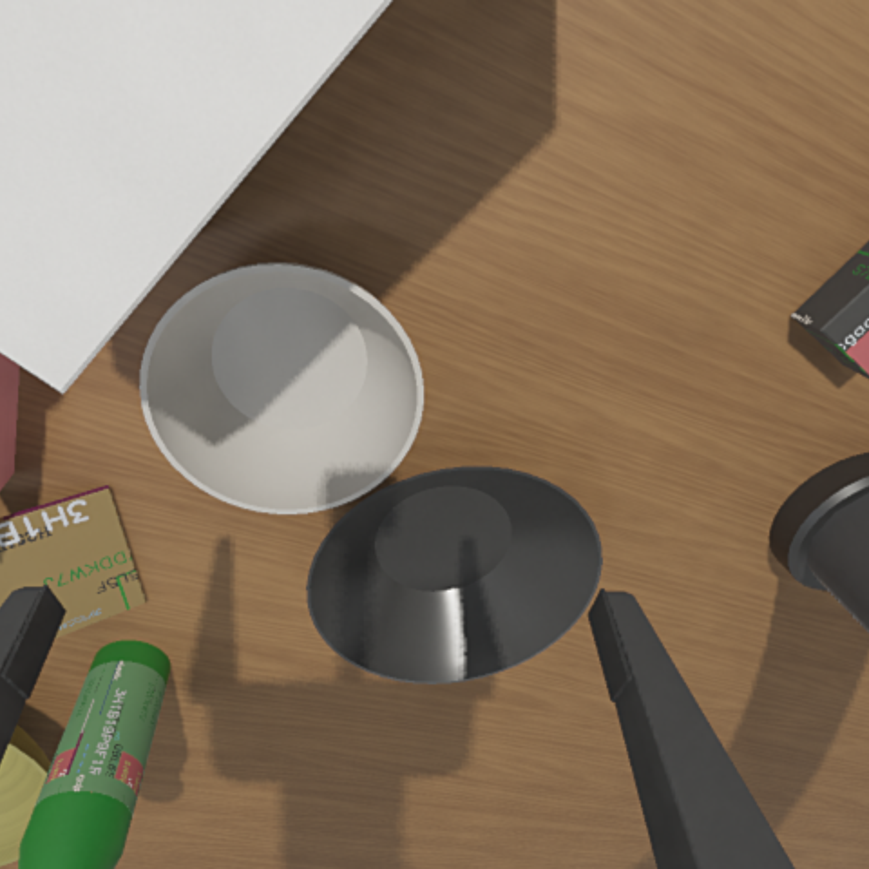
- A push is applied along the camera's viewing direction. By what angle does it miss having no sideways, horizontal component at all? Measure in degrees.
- 33 deg.
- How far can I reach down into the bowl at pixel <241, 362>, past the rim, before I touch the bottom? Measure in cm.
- 3.8 cm.
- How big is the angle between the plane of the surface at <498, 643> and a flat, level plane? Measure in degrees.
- 47 deg.
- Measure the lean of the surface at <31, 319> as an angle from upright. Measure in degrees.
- 90 deg.
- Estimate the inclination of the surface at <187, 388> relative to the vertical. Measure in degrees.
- 29 deg.
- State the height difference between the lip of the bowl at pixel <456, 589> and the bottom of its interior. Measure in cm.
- 3.5 cm.
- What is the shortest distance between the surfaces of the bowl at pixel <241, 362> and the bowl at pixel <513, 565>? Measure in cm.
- 0.9 cm.
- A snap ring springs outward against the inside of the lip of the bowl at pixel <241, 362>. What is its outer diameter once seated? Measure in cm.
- 10.2 cm.
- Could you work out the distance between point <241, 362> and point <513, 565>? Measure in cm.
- 18.9 cm.
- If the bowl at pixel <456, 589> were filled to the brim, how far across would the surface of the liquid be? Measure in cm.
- 14.6 cm.
